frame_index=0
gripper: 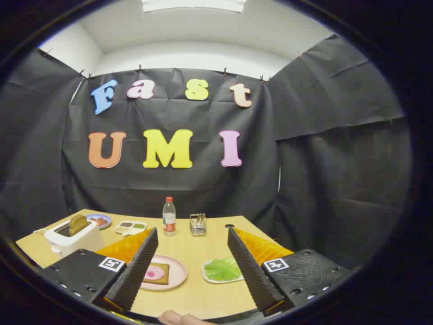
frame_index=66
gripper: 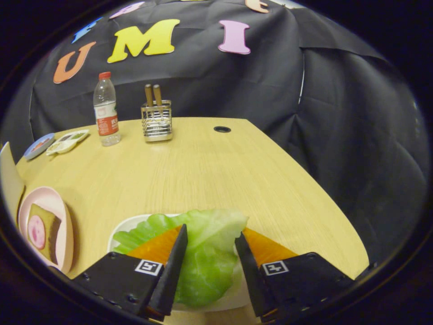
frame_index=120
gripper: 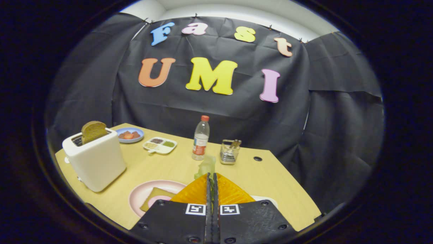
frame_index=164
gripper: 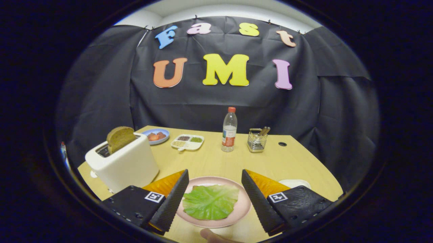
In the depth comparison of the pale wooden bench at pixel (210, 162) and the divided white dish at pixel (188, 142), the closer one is the pale wooden bench.
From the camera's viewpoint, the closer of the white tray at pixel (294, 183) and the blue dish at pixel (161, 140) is the white tray.
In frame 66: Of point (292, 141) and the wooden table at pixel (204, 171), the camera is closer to the wooden table at pixel (204, 171).
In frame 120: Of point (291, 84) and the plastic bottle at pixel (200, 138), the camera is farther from point (291, 84).
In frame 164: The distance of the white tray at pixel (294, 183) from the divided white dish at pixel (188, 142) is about 0.544 m.
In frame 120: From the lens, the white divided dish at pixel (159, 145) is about 0.540 m away.
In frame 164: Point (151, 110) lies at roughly 0.823 m from the camera.
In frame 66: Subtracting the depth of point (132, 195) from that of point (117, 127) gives 0.136 m.
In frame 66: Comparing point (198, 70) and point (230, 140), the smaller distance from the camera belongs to point (230, 140).
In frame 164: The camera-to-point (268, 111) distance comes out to 0.822 m.
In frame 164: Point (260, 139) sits 0.489 m from the camera.
